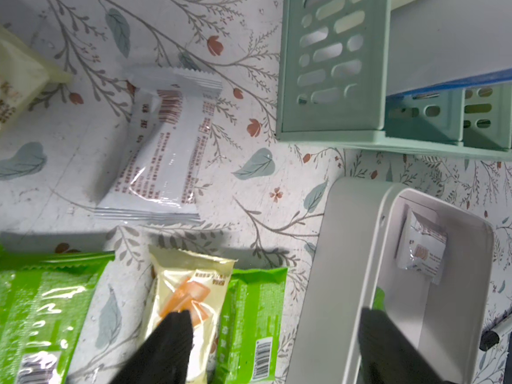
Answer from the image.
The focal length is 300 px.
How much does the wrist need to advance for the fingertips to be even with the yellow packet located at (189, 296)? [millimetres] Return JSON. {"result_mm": 56}
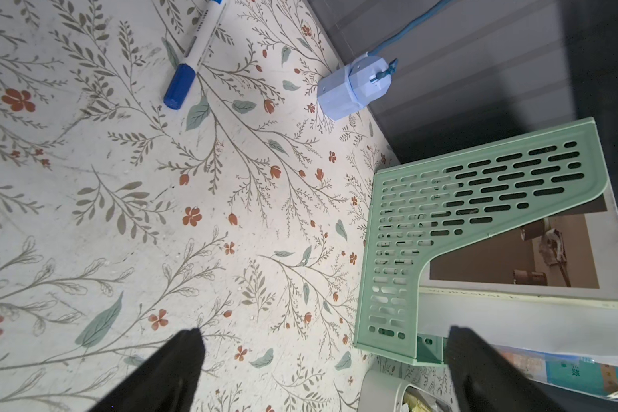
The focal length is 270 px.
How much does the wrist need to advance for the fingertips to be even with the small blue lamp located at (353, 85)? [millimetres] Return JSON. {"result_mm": 307}
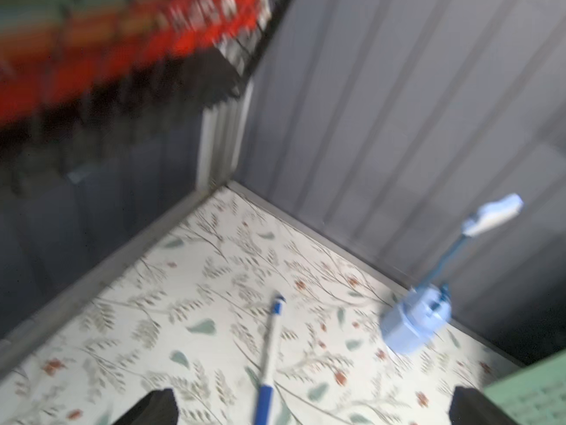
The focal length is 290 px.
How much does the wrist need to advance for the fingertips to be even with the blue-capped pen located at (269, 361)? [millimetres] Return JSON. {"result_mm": 170}
